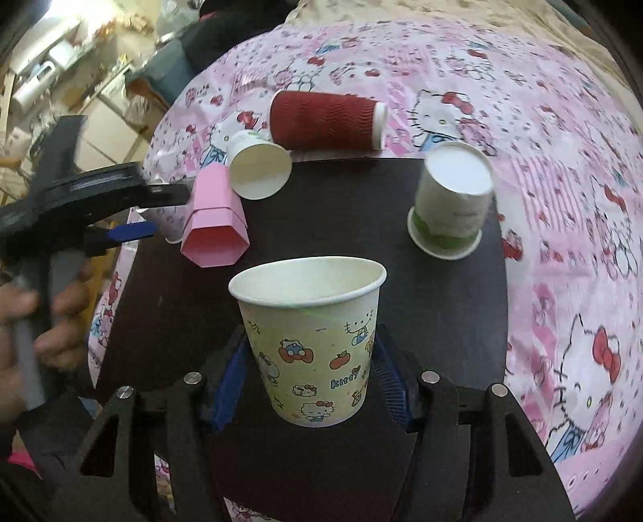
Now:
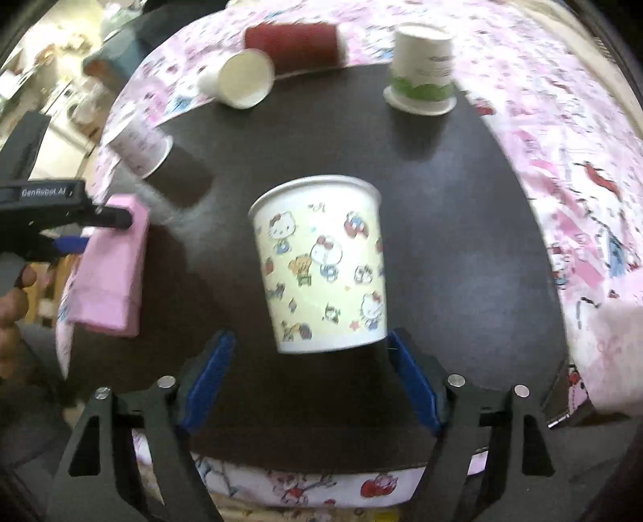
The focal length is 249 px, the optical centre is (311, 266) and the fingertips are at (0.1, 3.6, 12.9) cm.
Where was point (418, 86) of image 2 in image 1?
[436, 234]
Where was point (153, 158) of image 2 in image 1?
[180, 230]
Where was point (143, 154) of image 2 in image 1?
[171, 226]
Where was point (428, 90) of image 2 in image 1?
[445, 240]
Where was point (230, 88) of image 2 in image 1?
[247, 177]
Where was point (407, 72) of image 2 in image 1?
[427, 218]
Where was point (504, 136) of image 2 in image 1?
[518, 292]
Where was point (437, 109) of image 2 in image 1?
[454, 253]
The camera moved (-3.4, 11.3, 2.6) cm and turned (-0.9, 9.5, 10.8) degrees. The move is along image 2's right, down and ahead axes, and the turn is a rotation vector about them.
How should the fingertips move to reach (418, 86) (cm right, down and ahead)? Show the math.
Match in image 1: (436, 234)
Lens distortion: too large to triangulate
Depth by eye ≈ 15.7 cm
Right of the camera ≈ 9.3 cm
Down from the camera ≈ -15.6 cm
From the fingertips = (right, down, depth) - fingertips = (9.3, -15.6, 15.7) - (0.1, 3.6, 12.9) = (9.2, -19.2, 2.8) cm
Is that point where the fingertips would close? no
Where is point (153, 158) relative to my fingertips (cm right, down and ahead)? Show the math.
Match in image 1: (180, 230)
Lens distortion: too large to triangulate
Depth by eye ≈ 22.8 cm
Right of the camera ≈ -18.6 cm
Down from the camera ≈ -12.8 cm
From the fingertips = (right, down, depth) - fingertips = (-18.6, -12.8, 22.8) - (0.1, 3.6, 12.9) = (-18.7, -16.4, 9.9) cm
Is that point where the fingertips would close? no
